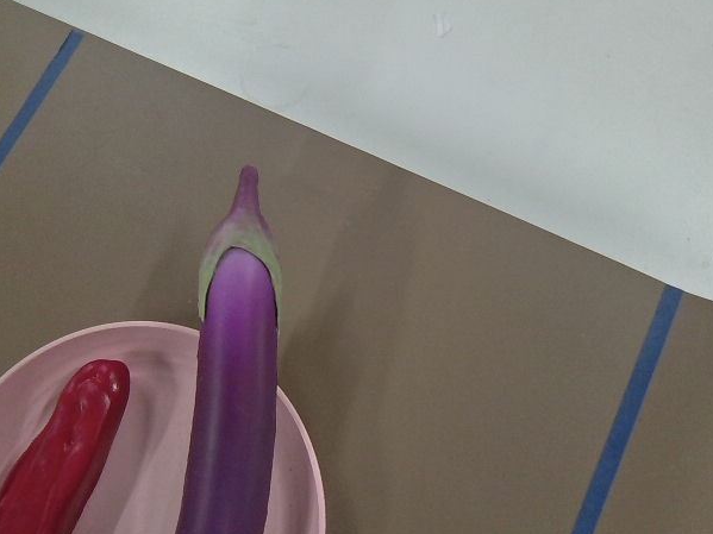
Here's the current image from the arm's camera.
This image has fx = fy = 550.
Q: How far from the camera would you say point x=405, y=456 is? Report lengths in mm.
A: 296mm
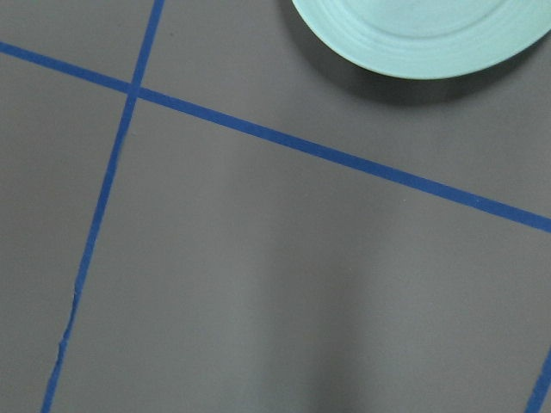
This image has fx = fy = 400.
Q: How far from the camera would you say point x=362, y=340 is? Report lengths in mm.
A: 336mm
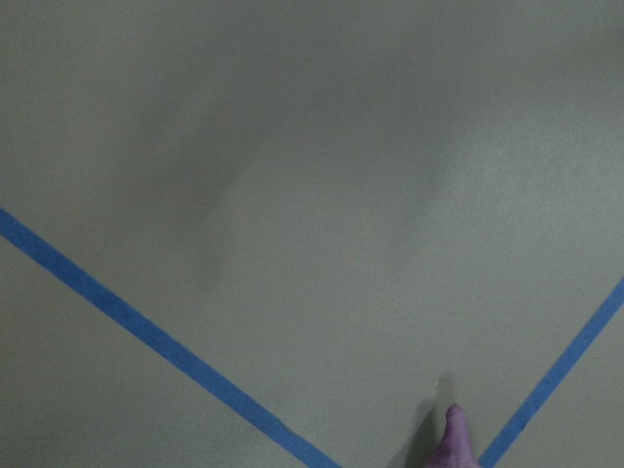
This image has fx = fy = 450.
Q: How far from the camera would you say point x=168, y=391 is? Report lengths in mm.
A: 216mm
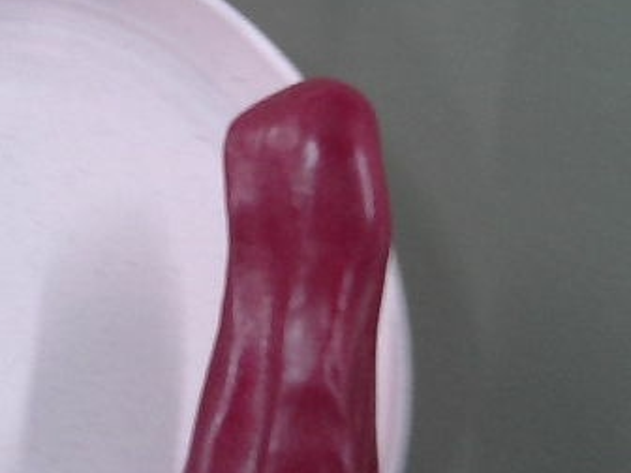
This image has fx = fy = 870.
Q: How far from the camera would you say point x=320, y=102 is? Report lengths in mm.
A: 138mm
